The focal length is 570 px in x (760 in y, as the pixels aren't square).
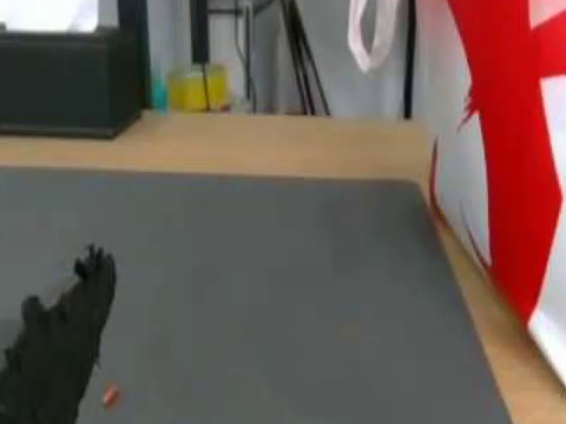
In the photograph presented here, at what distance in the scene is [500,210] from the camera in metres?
0.329

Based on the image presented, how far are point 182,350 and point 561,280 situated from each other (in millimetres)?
216

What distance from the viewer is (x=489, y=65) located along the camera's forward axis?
32.0cm

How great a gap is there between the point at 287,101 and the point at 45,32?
2.327 meters

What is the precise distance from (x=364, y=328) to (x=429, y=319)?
0.045m

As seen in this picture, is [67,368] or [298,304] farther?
[298,304]

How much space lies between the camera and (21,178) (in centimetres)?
59.3

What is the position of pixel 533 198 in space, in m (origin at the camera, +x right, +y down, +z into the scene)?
(0.136, -0.005, 0.304)

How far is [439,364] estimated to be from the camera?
326mm

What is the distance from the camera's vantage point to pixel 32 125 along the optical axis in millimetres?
739

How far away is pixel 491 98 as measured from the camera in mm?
323

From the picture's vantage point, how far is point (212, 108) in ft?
3.691

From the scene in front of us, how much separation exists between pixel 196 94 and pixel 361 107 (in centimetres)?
210.0

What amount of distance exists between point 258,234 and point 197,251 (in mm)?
55

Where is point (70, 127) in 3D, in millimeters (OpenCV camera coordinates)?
(-267, -78, 737)

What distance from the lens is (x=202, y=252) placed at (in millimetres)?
453

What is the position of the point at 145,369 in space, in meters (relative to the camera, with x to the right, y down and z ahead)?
(-0.078, 0.068, 0.326)

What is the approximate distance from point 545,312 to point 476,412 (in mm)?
58

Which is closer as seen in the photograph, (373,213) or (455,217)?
(455,217)

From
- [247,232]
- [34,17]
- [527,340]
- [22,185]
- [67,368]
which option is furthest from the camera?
[34,17]

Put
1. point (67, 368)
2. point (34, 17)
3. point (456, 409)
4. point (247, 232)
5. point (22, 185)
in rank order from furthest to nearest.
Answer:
1. point (34, 17)
2. point (22, 185)
3. point (247, 232)
4. point (456, 409)
5. point (67, 368)

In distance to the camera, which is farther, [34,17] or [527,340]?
[34,17]

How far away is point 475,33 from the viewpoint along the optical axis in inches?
12.88
